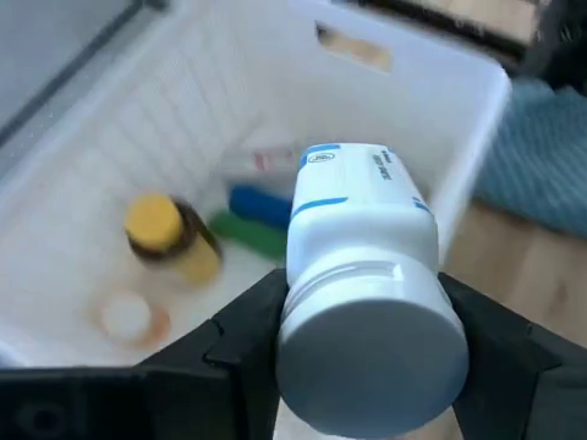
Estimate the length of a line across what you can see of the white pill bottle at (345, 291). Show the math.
Actual size ≈ 3.1 cm
Edge pixels: (289, 291), (444, 291)
Size in the image = 444 - 289 = 155 px
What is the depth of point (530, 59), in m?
0.58
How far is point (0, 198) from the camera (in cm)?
28.8
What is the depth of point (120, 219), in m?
0.41
